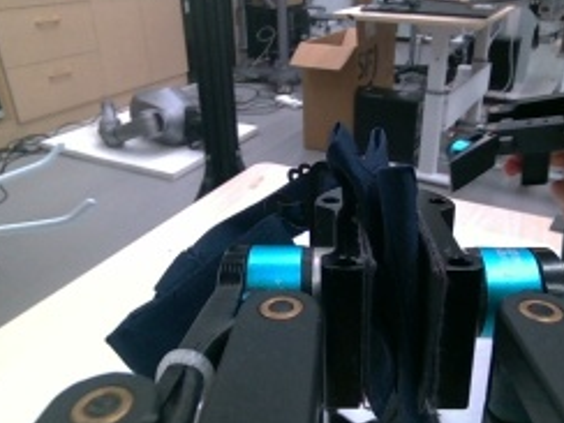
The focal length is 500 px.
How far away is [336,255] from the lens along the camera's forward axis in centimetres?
8.9

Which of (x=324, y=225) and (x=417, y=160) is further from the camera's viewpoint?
(x=417, y=160)

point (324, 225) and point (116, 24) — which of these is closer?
point (324, 225)

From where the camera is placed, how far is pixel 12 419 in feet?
1.234

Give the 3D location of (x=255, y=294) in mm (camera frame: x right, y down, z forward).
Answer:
(-4, 13, 77)

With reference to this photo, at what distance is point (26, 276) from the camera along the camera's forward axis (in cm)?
165.0

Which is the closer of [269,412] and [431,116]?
[269,412]

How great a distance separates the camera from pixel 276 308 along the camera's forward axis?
0.073 meters

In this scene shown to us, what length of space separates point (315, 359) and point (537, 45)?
3.955 m

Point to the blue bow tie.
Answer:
(382, 239)

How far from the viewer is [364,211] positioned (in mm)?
101

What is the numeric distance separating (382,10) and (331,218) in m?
2.063

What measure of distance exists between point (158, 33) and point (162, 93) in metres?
1.019

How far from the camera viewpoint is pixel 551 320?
6.8cm

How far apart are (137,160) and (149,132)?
15.1 cm

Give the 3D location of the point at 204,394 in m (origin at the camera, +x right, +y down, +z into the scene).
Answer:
(-0.009, 0.023, 0.064)

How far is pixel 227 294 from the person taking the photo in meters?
0.086

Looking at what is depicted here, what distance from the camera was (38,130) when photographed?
2.768 m
